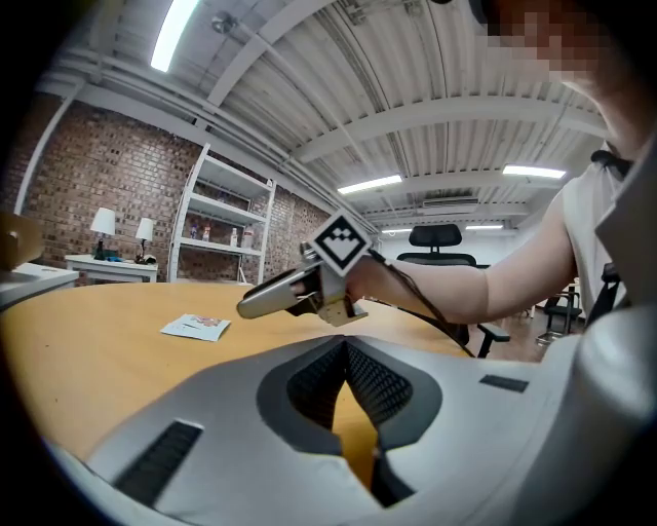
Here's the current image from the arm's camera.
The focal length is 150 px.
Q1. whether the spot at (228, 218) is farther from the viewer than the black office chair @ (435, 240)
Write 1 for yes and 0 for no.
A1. 1

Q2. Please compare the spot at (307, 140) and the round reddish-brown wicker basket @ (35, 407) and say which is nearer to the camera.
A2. Not in frame

